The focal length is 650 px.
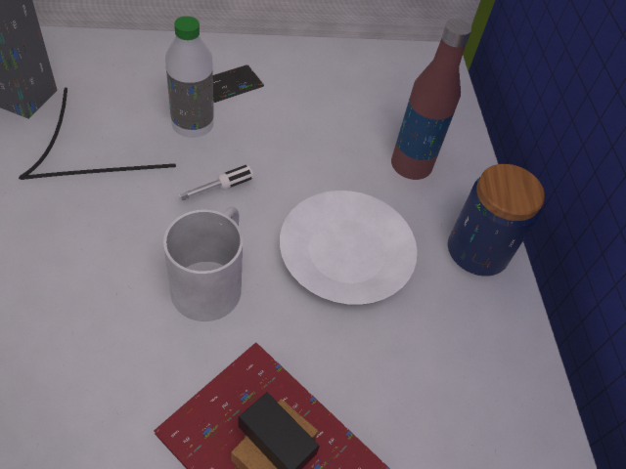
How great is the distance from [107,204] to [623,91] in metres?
0.624

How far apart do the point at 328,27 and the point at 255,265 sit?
1.525ft

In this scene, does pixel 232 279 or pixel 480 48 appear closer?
pixel 232 279

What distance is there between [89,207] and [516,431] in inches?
22.47

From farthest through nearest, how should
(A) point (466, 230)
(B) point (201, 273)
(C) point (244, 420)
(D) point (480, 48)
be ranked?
(D) point (480, 48), (A) point (466, 230), (B) point (201, 273), (C) point (244, 420)

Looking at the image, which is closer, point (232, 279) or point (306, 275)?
point (232, 279)

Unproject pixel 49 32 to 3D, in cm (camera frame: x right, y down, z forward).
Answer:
(-40.7, -31.2, 100.3)

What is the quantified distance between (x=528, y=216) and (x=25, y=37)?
0.655 metres

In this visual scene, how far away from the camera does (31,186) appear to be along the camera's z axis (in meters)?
0.827

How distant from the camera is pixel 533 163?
92.8 centimetres

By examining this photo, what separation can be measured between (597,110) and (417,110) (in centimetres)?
21.1

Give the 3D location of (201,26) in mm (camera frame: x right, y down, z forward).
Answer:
(-177, -331, 1034)

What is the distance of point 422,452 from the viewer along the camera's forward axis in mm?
679

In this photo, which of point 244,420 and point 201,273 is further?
point 201,273

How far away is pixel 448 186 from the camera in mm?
904

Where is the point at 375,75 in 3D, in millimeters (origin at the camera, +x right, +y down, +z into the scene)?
(98, -251, 1025)

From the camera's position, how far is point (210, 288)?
0.685 metres

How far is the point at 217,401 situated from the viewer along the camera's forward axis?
67.8 cm

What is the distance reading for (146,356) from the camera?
709 millimetres

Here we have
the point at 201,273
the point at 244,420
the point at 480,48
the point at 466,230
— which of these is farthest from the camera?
the point at 480,48

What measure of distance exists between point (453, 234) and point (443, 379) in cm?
18.6

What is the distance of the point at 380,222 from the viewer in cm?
84.0

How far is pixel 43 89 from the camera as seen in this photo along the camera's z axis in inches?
35.40
